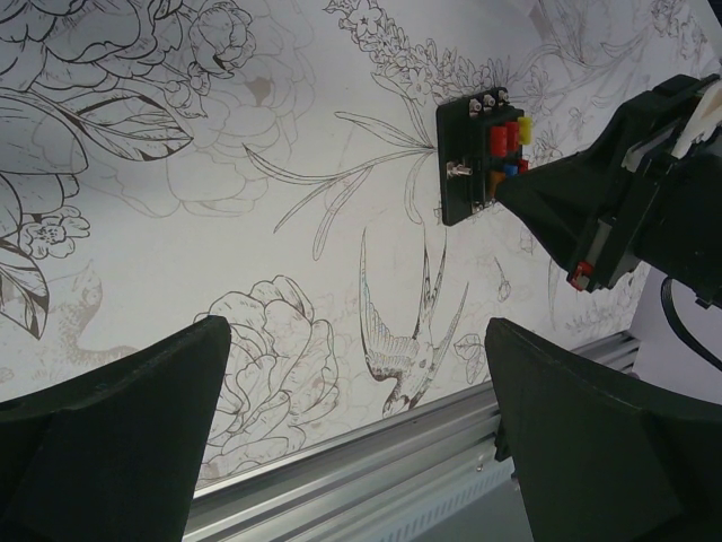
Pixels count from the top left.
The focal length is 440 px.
What is the direct line distance between the surface at 302,208 and the surface at 445,480, in m? Reply in plain English. Answer: The distance is about 0.336m.
Give the depth of the surface at 302,208 relative to the camera. (in m) Reply in plain English. Answer: Its depth is about 0.246m.
the depth at the surface at 173,468, in m? Reply in plain English. Answer: Estimated at 0.107m.
